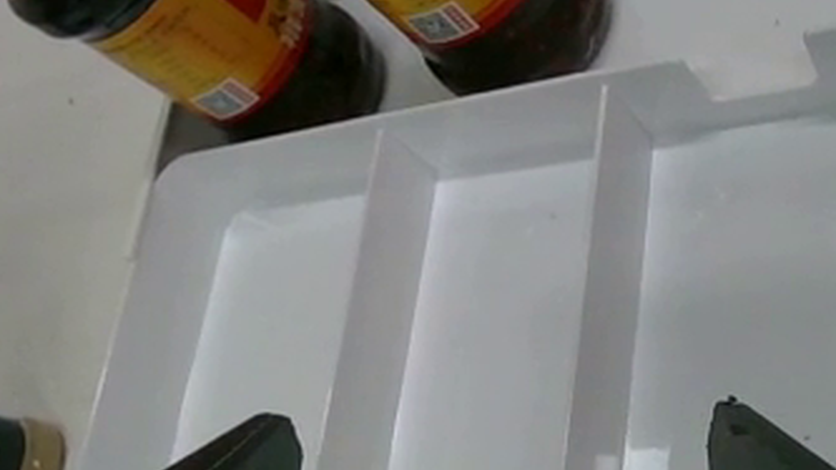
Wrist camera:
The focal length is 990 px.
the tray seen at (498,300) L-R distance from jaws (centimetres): 0.5 to the left
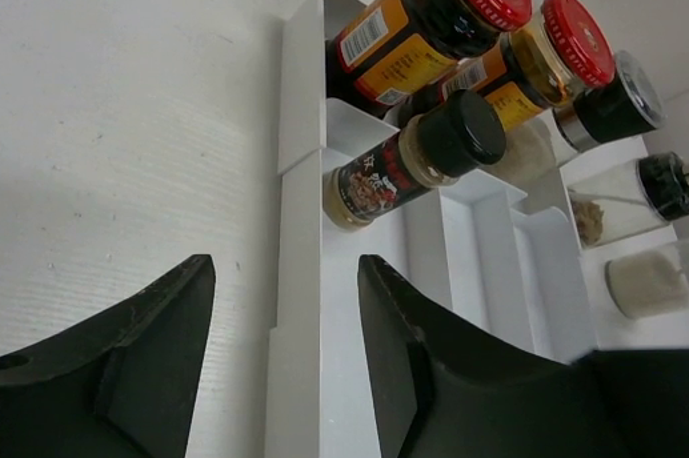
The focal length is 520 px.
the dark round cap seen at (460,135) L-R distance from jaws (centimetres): 7.8 to the right
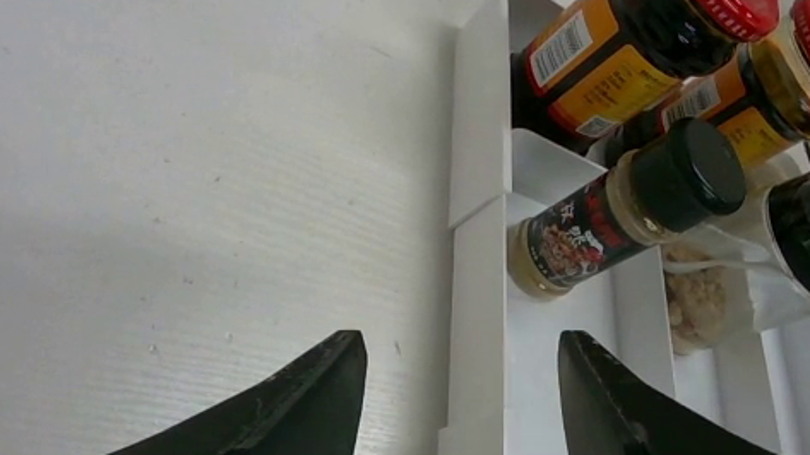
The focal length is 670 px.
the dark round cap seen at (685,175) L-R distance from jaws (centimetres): 7.7 to the right
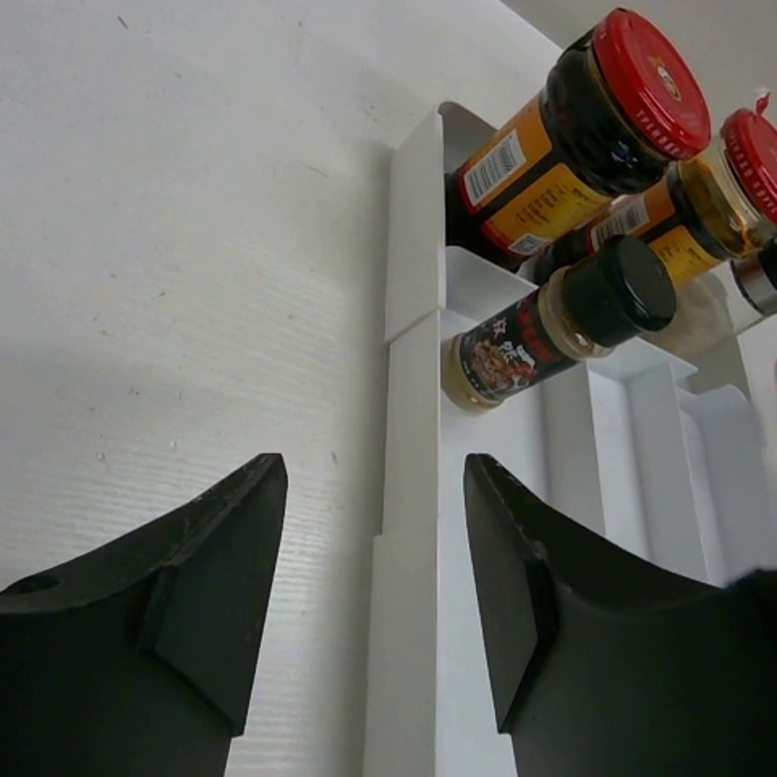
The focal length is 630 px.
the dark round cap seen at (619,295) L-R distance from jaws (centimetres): 8.7 to the right
